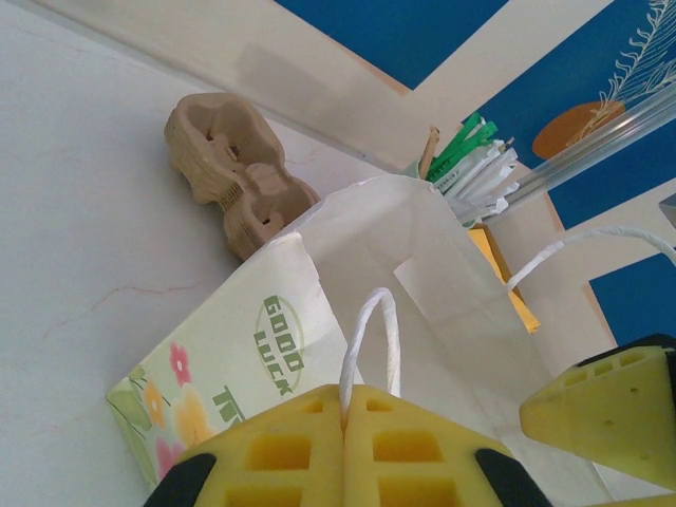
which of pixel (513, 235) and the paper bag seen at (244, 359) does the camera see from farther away The farther one is pixel (513, 235).
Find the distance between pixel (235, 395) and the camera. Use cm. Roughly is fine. Somewhere near 17 cm.
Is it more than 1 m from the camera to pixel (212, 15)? No
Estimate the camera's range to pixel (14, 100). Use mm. That's 371 mm.
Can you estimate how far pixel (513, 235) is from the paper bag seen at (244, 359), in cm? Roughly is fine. roughly 86 cm
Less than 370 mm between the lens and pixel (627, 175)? No
